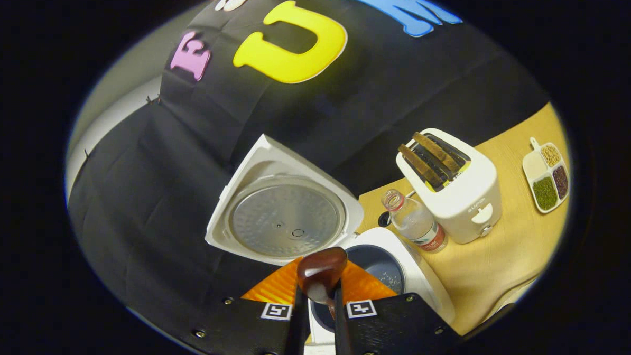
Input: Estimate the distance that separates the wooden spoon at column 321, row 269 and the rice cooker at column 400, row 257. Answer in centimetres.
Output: It comes to 17.8 cm.
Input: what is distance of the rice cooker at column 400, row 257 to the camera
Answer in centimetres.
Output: It's roughly 19.8 cm from the lens.
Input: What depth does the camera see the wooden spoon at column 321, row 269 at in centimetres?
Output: About 8.6 cm.
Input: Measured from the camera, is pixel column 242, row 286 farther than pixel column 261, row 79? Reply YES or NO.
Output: YES
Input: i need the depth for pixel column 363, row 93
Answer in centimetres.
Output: Looks like 39.8 cm.
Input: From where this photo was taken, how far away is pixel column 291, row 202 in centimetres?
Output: Depth: 23.7 cm.
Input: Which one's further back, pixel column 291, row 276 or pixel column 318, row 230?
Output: The farther one is pixel column 318, row 230.
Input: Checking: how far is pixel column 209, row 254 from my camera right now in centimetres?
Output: The depth is 78.1 cm.
